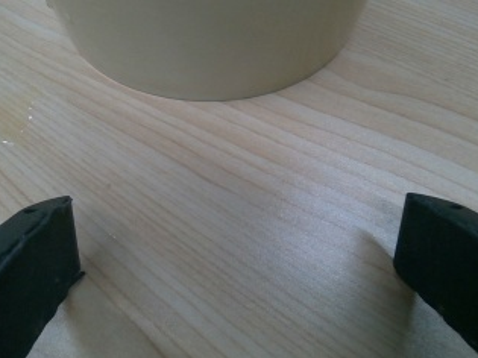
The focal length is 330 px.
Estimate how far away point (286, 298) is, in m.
0.092
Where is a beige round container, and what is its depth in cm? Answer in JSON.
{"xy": [188, 49], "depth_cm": 10.3}
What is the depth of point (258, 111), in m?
0.122
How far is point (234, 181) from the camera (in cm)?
10.9
